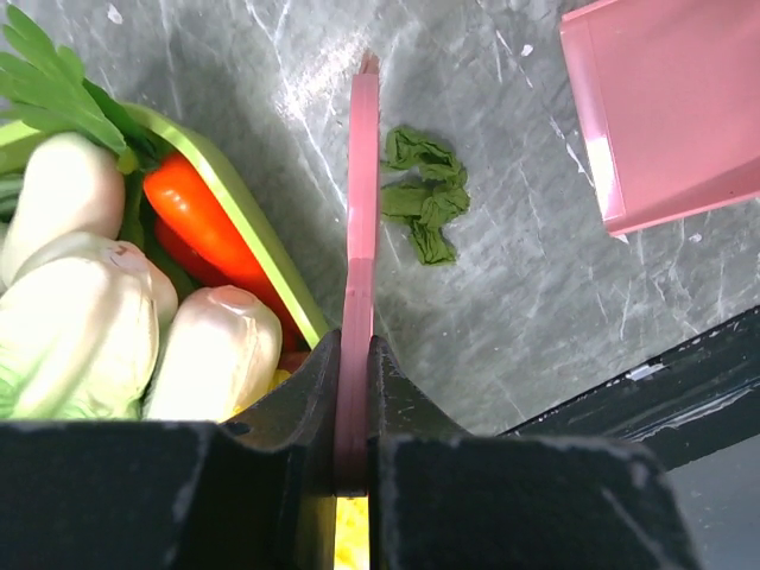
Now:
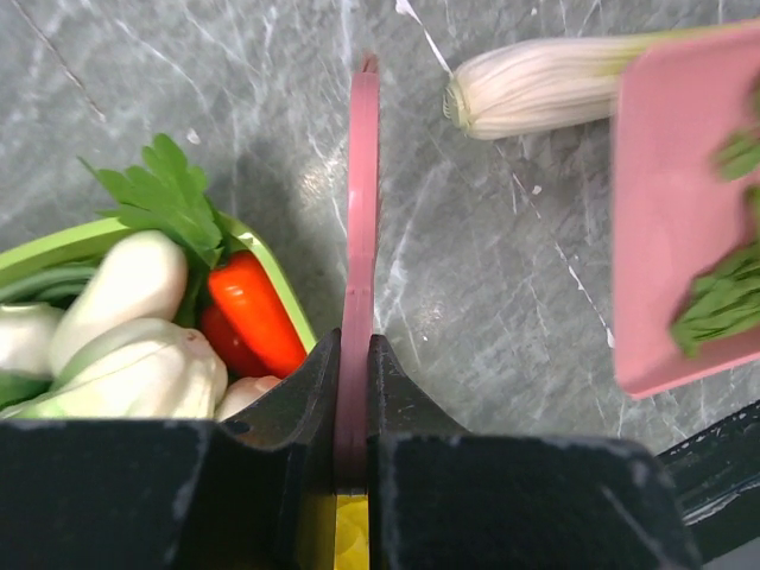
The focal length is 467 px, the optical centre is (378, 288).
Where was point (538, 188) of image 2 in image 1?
[528, 47]
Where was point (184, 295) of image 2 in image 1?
[125, 204]
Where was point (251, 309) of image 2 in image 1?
[194, 215]
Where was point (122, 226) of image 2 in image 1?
[32, 129]
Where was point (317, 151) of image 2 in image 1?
[258, 21]
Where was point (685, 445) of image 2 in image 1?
[696, 341]
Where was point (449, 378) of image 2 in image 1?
[433, 278]
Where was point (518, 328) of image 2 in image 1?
[507, 220]
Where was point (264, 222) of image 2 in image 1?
[212, 115]
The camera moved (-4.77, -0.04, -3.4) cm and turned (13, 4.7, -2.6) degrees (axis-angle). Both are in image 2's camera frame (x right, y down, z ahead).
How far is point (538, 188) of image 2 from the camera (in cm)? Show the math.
Same point in image 1: (528, 47)
Lens distortion: small
Without the rotation = (528, 47) rotated by (-13, -4.7, 2.6) degrees = (484, 178)
Parallax in x = 484 - 538 = -54 px
Pixels from centre = 484 - 378 = 106 px
Depth = (focal length × move right - pixels from centre × move ahead) / parallax = (467 × (-4.77) - 106 × (-3.4)) / (-54) = (-2227.59 - (-360.4)) / (-54) = -1867.19 / (-54) = 34.6 cm
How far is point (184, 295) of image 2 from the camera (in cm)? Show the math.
Same point in image 1: (125, 204)
Lens distortion: small
Without the rotation = (125, 204) rotated by (-13, -4.7, 2.6) degrees = (80, 297)
Parallax in x = 80 - 184 = -104 px
Pixels from centre = 80 - 378 = -298 px
Depth = (focal length × move right - pixels from centre × move ahead) / parallax = (467 × (-4.77) - (-298) × (-3.4)) / (-104) = (-2227.59 - 1013.2) / (-104) = -3240.79 / (-104) = 31.2 cm
